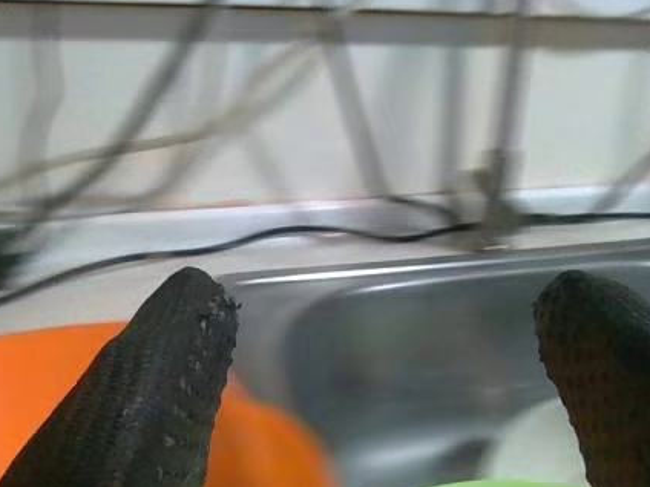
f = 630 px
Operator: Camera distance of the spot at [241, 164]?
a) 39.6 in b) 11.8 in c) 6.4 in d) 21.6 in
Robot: d) 21.6 in
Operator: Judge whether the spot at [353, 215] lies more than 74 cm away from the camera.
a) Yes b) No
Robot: b) No
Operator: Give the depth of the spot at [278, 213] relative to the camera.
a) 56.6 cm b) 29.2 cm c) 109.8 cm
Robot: a) 56.6 cm
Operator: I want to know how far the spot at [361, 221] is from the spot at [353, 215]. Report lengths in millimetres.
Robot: 9 mm
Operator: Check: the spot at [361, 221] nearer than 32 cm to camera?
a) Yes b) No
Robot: b) No
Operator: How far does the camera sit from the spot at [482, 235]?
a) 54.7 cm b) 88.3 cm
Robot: a) 54.7 cm
